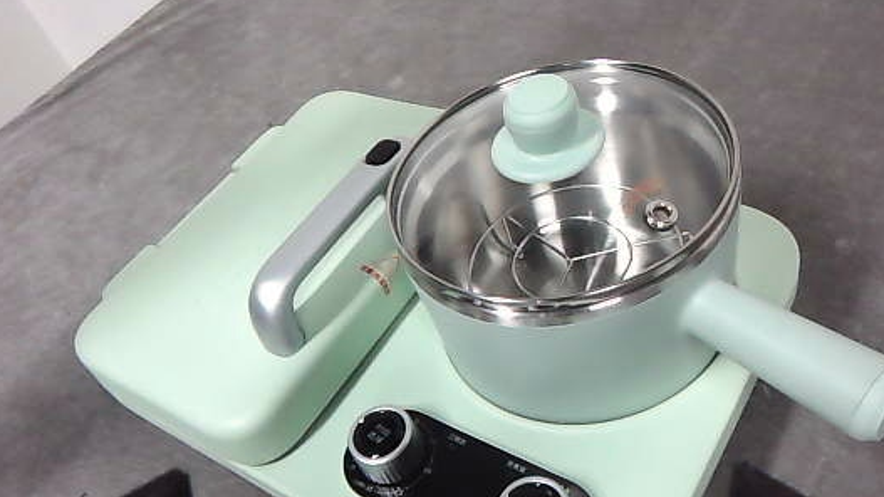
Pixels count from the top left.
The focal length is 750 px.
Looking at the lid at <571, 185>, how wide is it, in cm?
10.4 cm
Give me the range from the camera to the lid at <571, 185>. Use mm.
324 mm
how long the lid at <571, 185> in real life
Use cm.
15.1 cm
